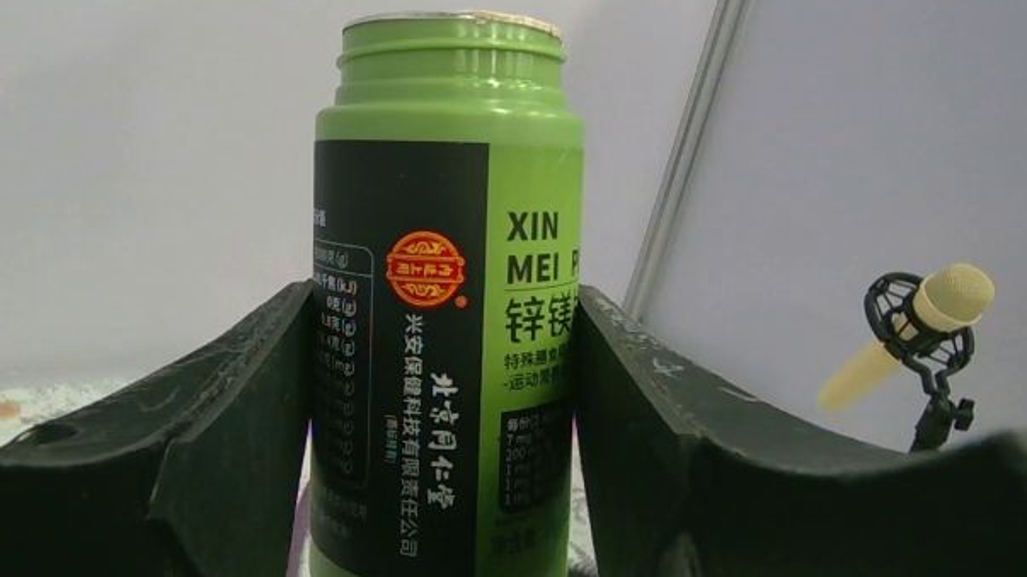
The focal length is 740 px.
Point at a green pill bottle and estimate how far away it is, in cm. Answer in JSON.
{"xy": [447, 133], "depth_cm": 11.2}
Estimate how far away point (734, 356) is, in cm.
100.4
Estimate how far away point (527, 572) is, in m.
0.122
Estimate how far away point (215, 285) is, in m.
0.765
